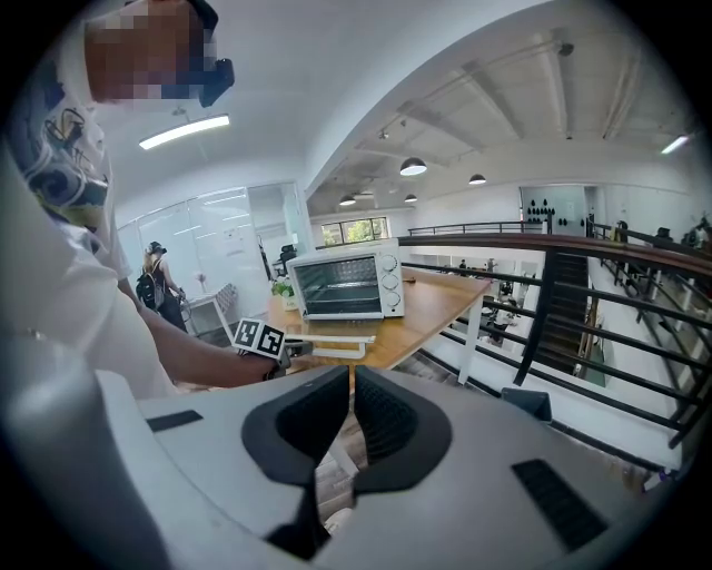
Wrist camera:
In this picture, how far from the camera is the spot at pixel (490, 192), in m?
4.01 m.
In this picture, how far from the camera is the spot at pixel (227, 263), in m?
2.74 m.
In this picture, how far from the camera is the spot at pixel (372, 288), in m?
0.60 m.
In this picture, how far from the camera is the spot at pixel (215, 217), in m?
2.50 m.
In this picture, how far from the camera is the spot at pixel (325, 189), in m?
4.80 m.
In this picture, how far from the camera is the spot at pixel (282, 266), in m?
3.87 m.
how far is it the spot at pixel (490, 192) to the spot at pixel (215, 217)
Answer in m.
7.14 m.
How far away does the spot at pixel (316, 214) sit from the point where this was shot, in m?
4.83 m.
